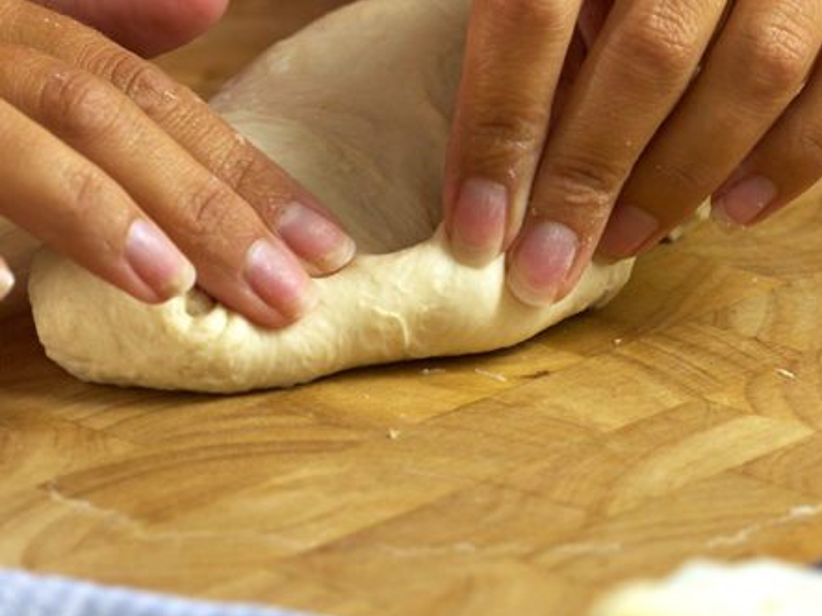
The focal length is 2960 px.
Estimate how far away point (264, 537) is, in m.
0.68
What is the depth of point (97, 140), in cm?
75.3
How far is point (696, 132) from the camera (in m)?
0.78
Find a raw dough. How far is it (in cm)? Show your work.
Position in the image: (370, 180)
Opposite edges: (91, 381), (470, 2)
Size in the image = √((470 − 91)² + (381 − 2)²) = 536 px
Actual size ≈ 14.5 cm
Depth = focal length × actual size / size in the image = 2960 × 14.5 / 536 = 80.1 cm
